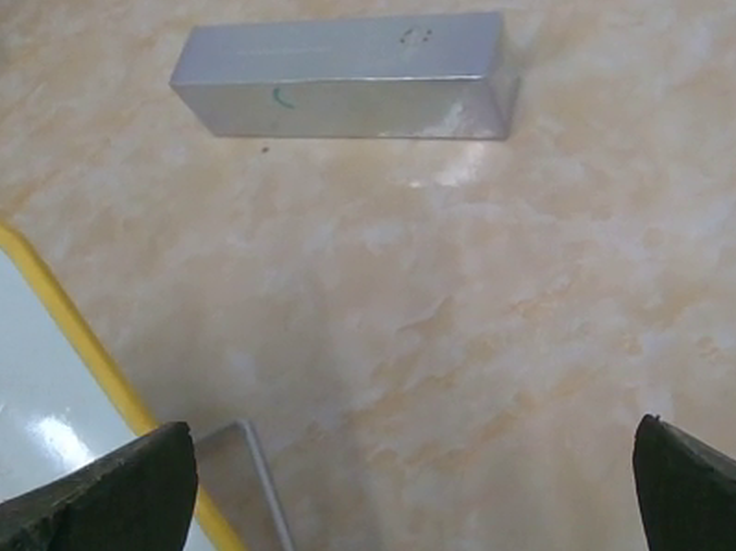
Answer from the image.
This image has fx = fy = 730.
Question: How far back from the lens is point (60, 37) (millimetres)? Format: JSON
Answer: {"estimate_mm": 525}

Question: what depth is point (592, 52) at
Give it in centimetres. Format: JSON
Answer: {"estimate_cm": 35.8}

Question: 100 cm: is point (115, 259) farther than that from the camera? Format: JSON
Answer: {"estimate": false}

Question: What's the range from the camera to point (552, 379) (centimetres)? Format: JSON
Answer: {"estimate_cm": 29.1}

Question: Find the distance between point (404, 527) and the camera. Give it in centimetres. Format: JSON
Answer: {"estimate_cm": 28.5}

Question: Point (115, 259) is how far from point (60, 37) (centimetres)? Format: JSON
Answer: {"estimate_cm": 20.2}

